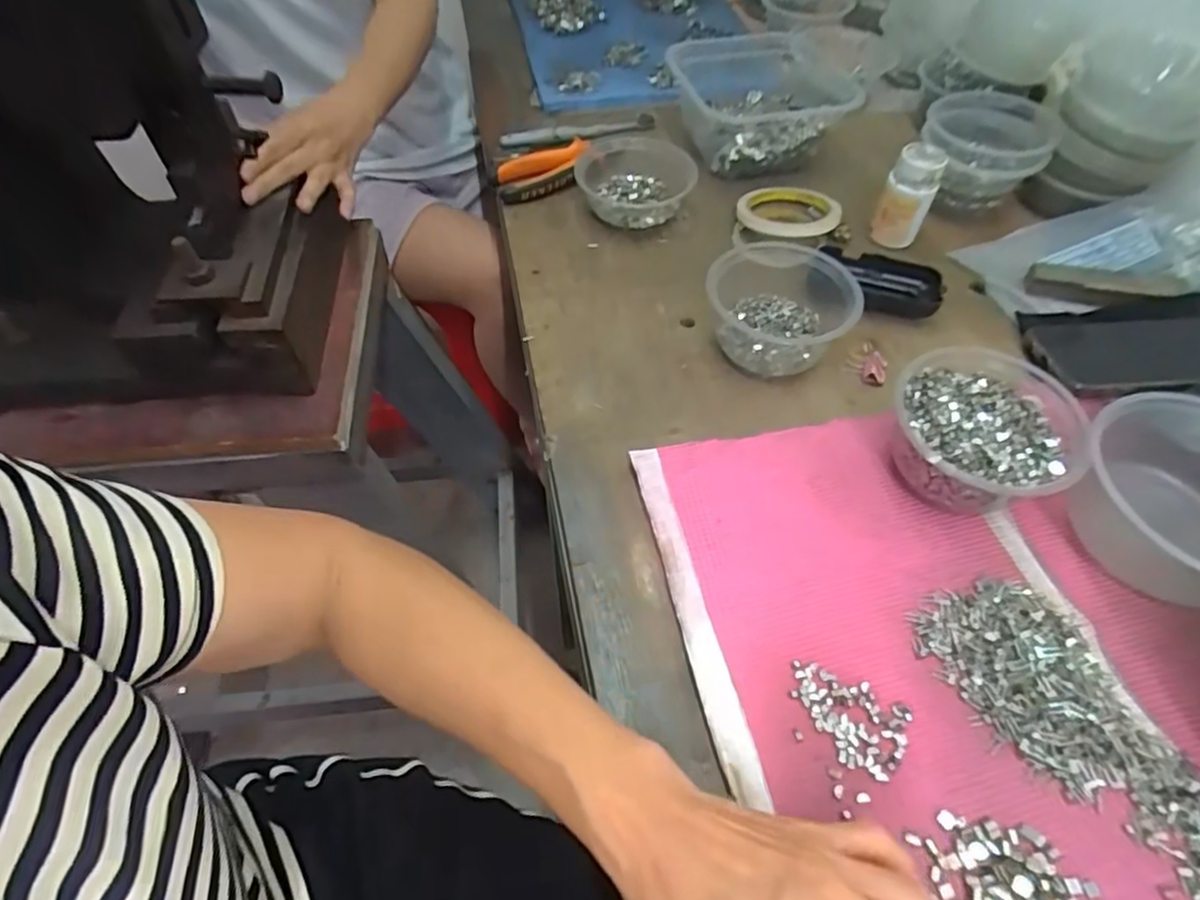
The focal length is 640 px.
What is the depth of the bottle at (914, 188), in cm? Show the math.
Edge pixels: (930, 144), (884, 247)
True size ≈ 10.6 cm
Size in pixels = √((930 - 884)² + (247 - 144)²) = 113 px
Distance from the camera = focal length × true size / size in pixels = 640 × 10.6 / 113 = 60.0 cm
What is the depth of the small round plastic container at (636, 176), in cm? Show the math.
Edge pixels: (574, 176), (698, 176)
True size ≈ 12.4 cm
Size in pixels = 698 - 574 = 124 px
Distance from the camera = focal length × true size / size in pixels = 640 × 12.4 / 124 = 64.0 cm
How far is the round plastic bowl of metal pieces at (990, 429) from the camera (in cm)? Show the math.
Edge pixels: (892, 433), (1088, 432)
True size ≈ 13.3 cm
Size in pixels = √((1088 - 892)² + (433 - 432)²) = 196 px
Distance from the camera = focal length × true size / size in pixels = 640 × 13.3 / 196 = 43.4 cm
